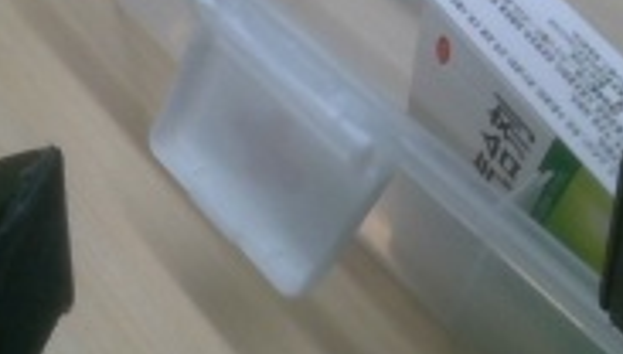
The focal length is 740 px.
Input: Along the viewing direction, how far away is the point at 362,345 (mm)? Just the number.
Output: 246
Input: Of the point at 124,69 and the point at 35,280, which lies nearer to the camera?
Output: point at 35,280
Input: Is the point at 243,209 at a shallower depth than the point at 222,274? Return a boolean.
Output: True
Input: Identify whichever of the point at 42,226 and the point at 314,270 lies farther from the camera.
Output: point at 314,270
